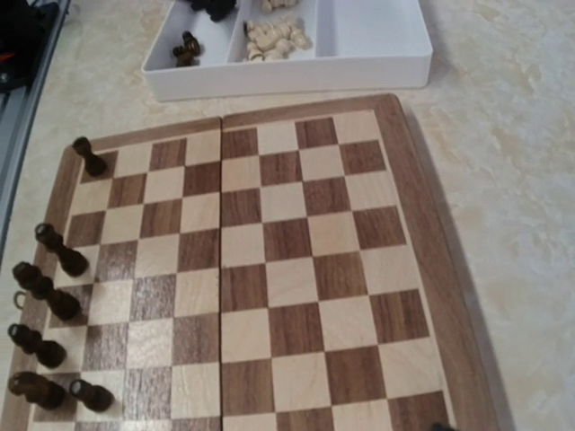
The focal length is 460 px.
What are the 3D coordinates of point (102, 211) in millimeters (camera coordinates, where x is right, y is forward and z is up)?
(-134, 328, 3)

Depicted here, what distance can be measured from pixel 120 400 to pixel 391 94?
0.298 metres

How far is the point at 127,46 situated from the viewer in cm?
50.9

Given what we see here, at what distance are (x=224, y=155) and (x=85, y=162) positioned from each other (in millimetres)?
111

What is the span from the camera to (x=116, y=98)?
0.450m

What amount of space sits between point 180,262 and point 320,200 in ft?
0.333

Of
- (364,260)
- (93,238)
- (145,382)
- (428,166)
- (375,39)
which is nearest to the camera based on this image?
(145,382)

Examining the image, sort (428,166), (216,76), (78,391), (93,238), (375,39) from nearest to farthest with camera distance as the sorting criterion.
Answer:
(78,391)
(93,238)
(428,166)
(216,76)
(375,39)

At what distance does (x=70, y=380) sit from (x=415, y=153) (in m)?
0.275

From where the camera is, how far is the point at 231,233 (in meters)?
0.301

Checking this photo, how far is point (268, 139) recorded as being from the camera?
34.8cm

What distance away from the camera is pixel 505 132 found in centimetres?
35.6

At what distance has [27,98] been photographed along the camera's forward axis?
1.565ft

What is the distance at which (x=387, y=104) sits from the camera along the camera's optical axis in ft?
1.166

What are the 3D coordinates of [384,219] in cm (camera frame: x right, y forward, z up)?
(6.6, 29.3, -0.2)

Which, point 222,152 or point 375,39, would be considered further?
point 375,39

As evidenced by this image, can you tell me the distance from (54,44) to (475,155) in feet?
1.725

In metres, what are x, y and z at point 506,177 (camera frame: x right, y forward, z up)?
(0.171, 0.330, 0.029)

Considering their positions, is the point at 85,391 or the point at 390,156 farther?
the point at 390,156

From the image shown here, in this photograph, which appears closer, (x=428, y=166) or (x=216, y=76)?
(x=428, y=166)

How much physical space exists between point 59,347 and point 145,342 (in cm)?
5.8

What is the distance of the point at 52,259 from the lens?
309mm

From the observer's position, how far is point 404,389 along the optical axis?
0.230 meters
